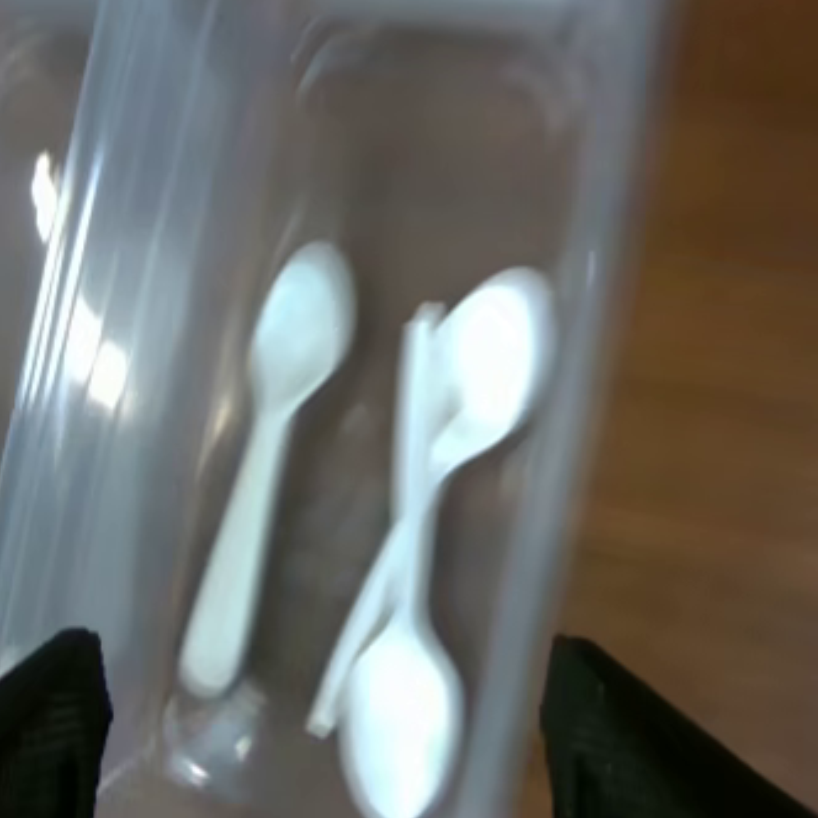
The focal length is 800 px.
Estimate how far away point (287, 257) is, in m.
0.302
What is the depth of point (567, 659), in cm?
8.8
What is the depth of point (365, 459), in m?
0.288
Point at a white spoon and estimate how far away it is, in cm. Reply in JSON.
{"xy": [311, 309], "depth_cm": 29.3}
